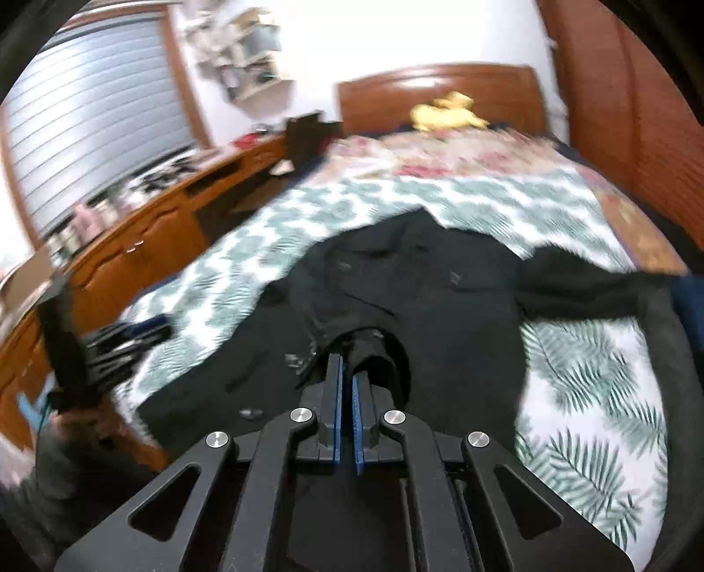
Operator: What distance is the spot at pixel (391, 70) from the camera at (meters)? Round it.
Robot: 1.39
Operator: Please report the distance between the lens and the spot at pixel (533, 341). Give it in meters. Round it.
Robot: 0.30
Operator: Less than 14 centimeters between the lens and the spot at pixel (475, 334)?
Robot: No
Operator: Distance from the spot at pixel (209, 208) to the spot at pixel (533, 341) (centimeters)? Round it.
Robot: 162
